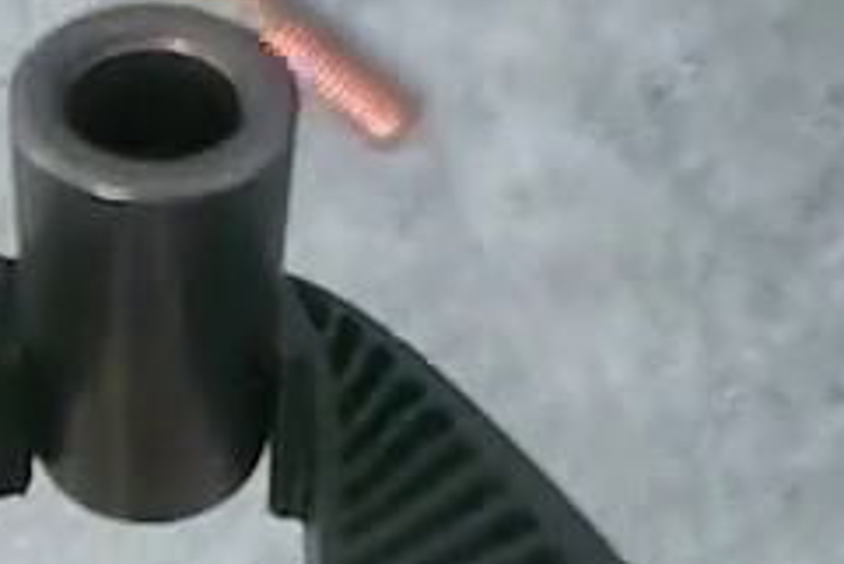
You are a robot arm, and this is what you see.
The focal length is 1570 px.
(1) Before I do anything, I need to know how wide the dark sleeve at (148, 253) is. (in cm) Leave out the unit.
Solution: 2
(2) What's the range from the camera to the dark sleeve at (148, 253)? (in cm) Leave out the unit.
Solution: 11
